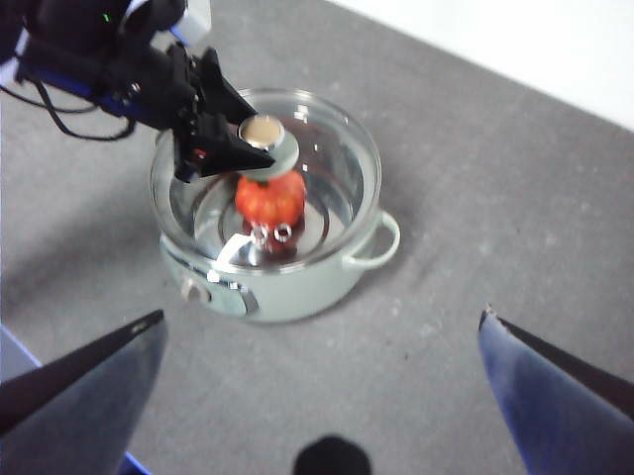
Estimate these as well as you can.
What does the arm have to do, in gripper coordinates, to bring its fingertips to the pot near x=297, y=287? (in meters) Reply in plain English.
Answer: The TCP reaches the pot near x=297, y=287 after a tool-frame translation of 0.026 m to the left, 0.131 m down and 0.270 m forward.
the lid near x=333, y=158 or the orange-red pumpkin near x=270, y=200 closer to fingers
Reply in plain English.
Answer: The fingertips lie closer to one of the lid near x=333, y=158 and the orange-red pumpkin near x=270, y=200: the orange-red pumpkin.
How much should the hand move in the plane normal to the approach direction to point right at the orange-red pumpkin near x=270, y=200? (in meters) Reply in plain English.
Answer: Aligning the claw with the orange-red pumpkin near x=270, y=200 in the gripper frame takes 0.058 m to the left and 0.066 m down.
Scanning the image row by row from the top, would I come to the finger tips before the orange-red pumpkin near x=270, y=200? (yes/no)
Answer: No.
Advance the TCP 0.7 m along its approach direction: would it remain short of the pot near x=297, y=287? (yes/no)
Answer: no
